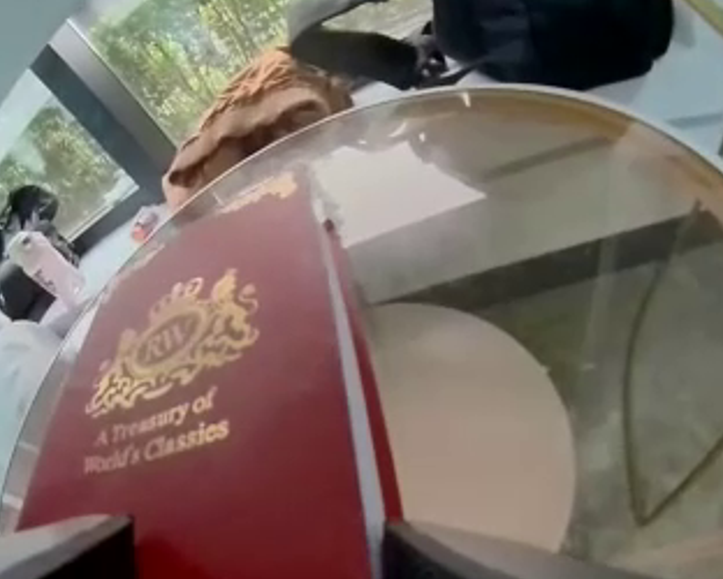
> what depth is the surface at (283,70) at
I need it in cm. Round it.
44 cm
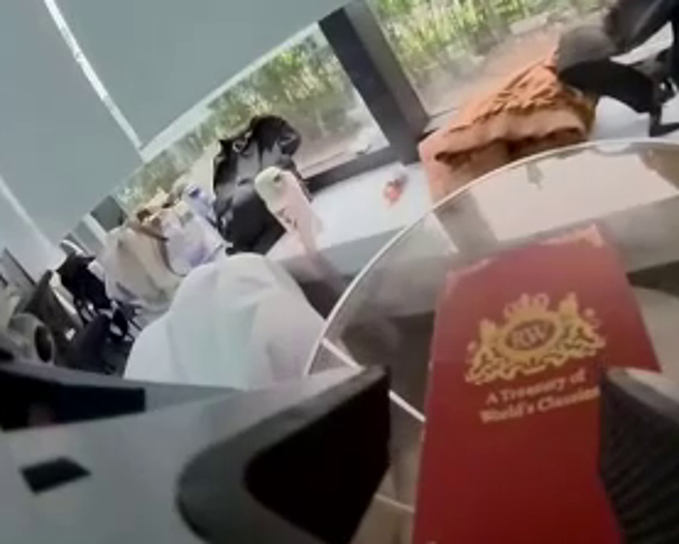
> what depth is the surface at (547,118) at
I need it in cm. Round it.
46 cm
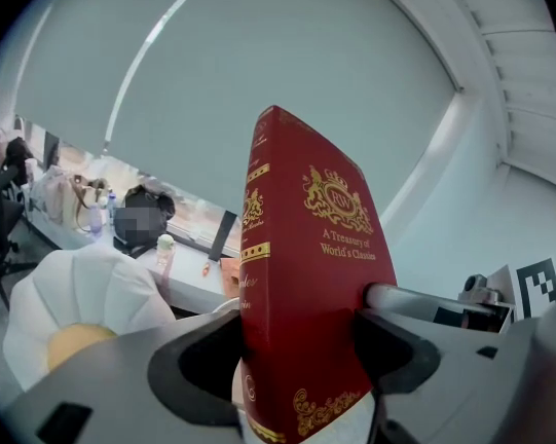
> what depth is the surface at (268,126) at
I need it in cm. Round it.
11 cm
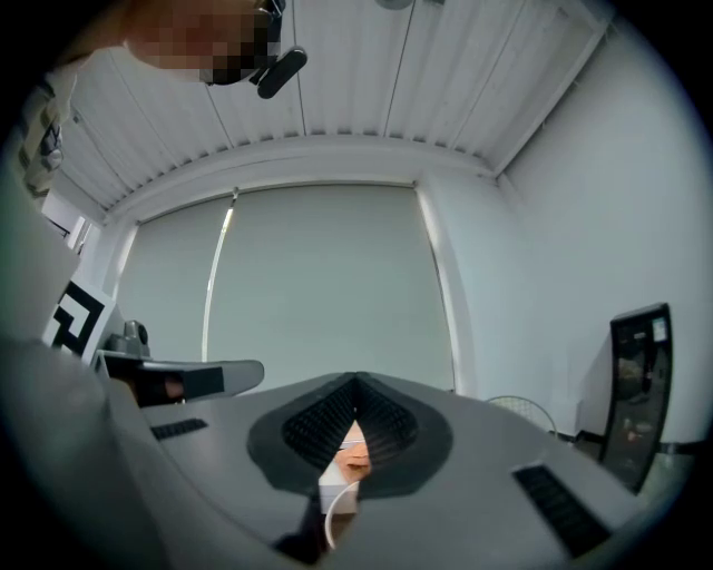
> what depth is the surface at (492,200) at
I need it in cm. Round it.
126 cm
